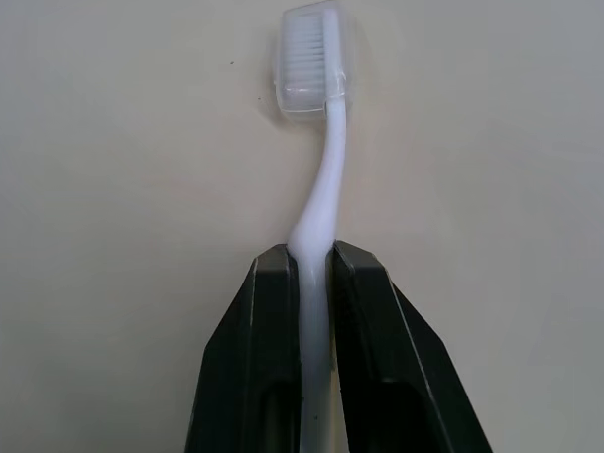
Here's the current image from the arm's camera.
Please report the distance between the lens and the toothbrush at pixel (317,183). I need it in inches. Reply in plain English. The z-distance from the camera to the toothbrush at pixel (317,183) is 3.9 inches.
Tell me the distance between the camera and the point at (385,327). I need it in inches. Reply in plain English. From the viewpoint of this photo, the point at (385,327) is 2.5 inches away.
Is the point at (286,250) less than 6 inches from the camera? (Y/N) Y.
